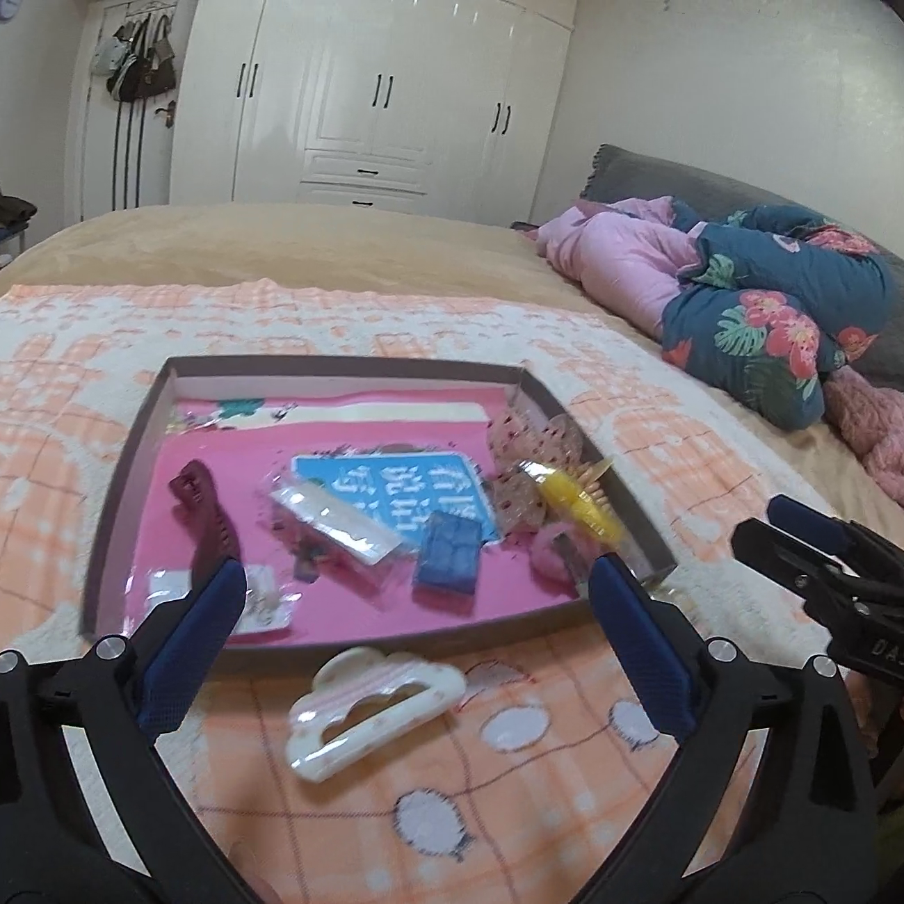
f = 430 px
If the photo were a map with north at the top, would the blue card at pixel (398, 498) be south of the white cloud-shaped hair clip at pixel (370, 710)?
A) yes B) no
B
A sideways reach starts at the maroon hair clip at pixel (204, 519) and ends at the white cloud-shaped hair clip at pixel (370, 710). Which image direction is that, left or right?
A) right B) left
A
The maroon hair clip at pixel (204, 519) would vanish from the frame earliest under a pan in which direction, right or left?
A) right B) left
A
